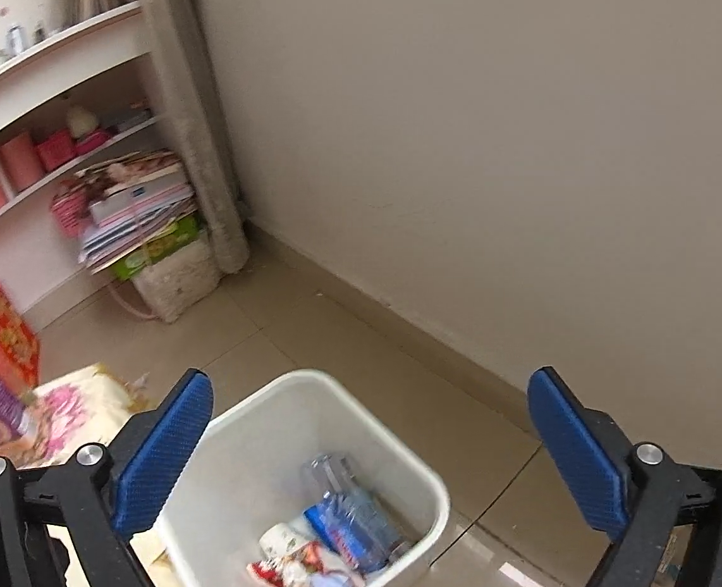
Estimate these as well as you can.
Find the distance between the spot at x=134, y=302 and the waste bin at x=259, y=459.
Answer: 762 millimeters
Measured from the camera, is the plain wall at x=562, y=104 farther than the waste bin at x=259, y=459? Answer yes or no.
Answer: No
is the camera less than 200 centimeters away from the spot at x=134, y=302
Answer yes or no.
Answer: Yes
